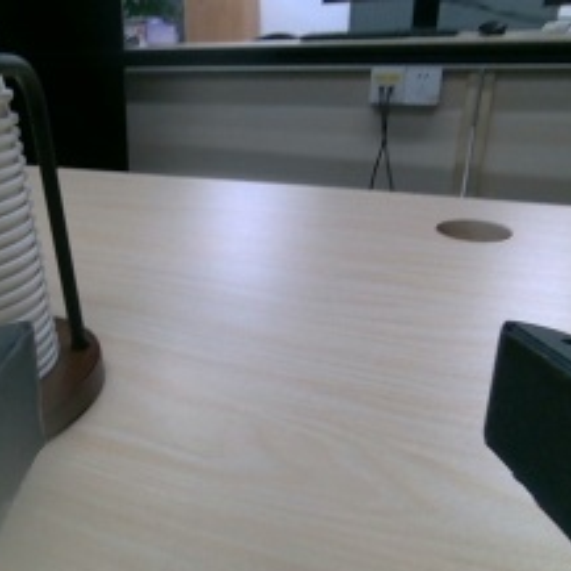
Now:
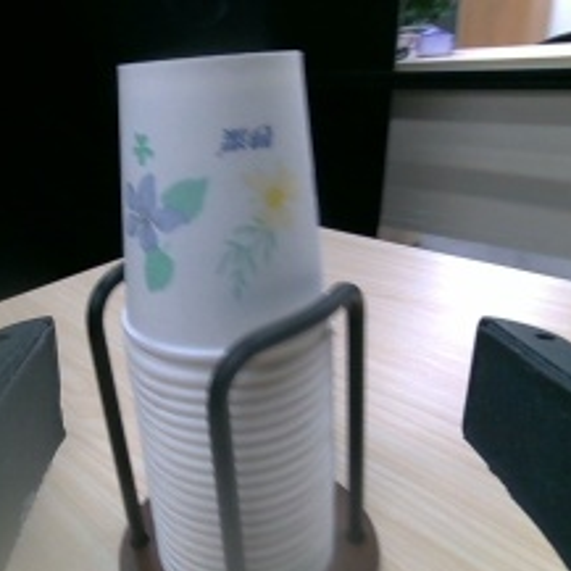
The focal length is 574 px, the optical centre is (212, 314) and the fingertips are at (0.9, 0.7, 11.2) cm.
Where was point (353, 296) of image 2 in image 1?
[26, 73]
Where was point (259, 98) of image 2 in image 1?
out of view
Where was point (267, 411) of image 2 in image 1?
out of view
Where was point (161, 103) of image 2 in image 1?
out of view
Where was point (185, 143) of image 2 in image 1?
out of view
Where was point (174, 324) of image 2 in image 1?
out of view
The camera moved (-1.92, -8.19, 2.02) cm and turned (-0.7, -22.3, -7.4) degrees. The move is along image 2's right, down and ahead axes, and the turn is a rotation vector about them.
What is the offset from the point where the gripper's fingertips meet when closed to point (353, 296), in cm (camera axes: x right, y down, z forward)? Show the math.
In image 1: (26, 73)
Lens distortion: small
Corrected for the turn = (26, 73) rotated by (0.7, 22.3, 7.4) degrees = (286, 67)
Disparity in y = 67 - 296 = -229 px
Pixels from centre = 67 - 314 = -247 px
Depth = (focal length * move down - pixels from centre * move ahead) / disparity = (574 * (-8.19) - (-247) * 2.02) / (-229) = (-4701.06 - (-498.94)) / (-229) = -4202.12 / (-229) = 18.3 cm
Right of the camera = (x - centre x) * depth / focal length = (353 - 212) * 18.3 / 574 = 4.5 cm
Down from the camera = (y - centre y) * depth / focal length = (296 - 314) * 18.3 / 574 = -0.6 cm
From the fingertips = (right, down, depth) - fingertips = (4.5, -0.6, 18.3) - (0.9, 0.7, 11.2) = (3.6, -1.3, 7.1) cm
Between the fingers? no
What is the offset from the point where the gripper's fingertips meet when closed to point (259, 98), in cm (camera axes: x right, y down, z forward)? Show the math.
In image 1: out of view, so can't triangulate
Estimated depth: about 14.7 cm
Right of the camera = (x - centre x) * depth / focal length = (259 - 212) * 14.7 / 574 = 1.2 cm
Down from the camera = (y - centre y) * depth / focal length = (98 - 314) * 14.7 / 574 = -5.5 cm
From the fingertips = (right, down, depth) - fingertips = (1.2, -5.5, 14.7) - (0.9, 0.7, 11.2) = (0.3, -6.2, 3.5) cm
Between the fingers? no
